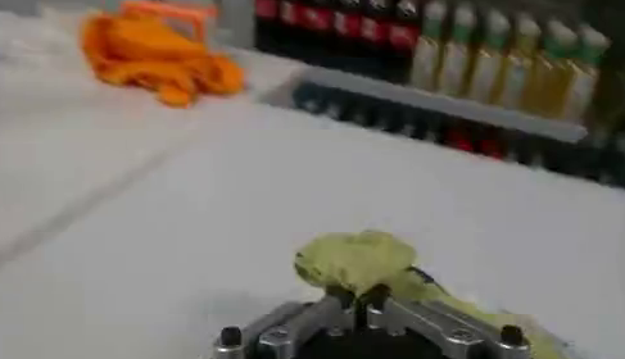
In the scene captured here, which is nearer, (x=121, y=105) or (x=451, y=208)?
(x=451, y=208)

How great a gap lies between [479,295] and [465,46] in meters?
0.821

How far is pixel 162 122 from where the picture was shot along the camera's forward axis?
522 millimetres

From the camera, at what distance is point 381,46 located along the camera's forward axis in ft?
3.426

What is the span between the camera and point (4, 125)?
1.512 feet

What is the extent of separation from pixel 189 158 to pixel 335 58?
72.9cm

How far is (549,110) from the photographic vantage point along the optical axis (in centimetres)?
98.7

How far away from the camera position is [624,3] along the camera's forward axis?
3.048 feet

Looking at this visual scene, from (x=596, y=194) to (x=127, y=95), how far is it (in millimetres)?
618

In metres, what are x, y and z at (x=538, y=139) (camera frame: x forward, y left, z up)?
(1.162, -0.637, 0.114)

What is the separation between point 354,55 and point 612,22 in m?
0.606

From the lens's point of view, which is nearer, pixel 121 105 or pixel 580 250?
pixel 580 250

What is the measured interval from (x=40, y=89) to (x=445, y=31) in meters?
0.838

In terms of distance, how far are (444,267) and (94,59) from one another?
569 millimetres

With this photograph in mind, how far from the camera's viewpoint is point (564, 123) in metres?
0.956

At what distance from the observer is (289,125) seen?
56.6 cm

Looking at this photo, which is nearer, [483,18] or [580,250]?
[580,250]

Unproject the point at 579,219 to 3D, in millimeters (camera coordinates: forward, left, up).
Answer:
(440, -288, -44)

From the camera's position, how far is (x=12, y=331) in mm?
244

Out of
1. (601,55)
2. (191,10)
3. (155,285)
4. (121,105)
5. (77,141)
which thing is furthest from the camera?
(601,55)

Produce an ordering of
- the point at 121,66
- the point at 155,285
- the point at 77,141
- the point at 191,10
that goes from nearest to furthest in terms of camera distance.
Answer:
the point at 155,285
the point at 77,141
the point at 121,66
the point at 191,10

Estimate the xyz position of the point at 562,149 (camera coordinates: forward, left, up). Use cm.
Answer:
(111.3, -67.9, 8.2)

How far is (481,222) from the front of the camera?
41.2cm
